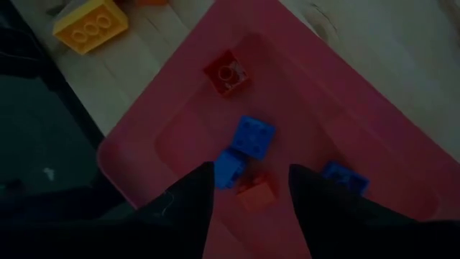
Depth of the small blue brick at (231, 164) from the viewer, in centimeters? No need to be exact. 20 cm.
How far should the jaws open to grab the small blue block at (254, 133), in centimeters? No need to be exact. 3 cm.
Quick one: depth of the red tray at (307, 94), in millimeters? 217 mm.
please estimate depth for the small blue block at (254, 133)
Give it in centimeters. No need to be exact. 21 cm.
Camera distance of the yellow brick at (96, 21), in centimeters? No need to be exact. 23 cm.
